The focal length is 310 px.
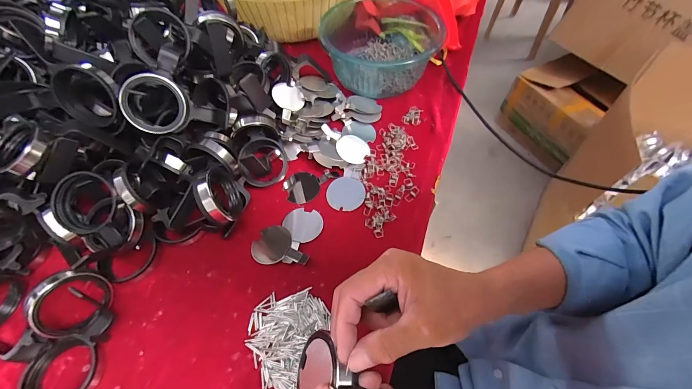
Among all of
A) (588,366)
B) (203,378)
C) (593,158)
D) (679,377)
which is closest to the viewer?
(679,377)

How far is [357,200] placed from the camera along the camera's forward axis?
1.463ft

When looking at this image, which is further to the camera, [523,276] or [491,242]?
[491,242]

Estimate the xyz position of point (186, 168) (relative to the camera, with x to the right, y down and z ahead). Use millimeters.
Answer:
(-215, -35, 417)

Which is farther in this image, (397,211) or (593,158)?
(593,158)

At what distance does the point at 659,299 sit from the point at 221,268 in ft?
1.41

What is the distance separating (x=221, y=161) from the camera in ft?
1.33

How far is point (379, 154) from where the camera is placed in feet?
1.61

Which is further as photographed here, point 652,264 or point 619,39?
point 619,39

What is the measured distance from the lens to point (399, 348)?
0.22 metres

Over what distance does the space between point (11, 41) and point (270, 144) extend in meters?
0.41

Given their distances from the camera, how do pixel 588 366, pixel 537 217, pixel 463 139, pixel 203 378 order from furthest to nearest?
pixel 463 139 > pixel 537 217 > pixel 203 378 > pixel 588 366

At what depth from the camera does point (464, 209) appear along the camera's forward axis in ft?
4.31

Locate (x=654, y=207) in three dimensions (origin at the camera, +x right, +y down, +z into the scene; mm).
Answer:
(302, 12, 304)

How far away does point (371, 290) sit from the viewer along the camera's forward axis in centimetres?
23.1

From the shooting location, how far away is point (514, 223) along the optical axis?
3.932ft

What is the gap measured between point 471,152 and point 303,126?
104.9 centimetres

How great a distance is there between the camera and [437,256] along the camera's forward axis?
1140mm

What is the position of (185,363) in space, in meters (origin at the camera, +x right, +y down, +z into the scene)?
(-0.178, 0.187, 0.343)

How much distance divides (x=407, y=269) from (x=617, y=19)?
137.1 centimetres

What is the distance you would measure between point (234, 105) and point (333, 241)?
0.754 feet

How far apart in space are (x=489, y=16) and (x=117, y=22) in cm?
195.1

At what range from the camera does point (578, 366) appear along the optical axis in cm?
28.5
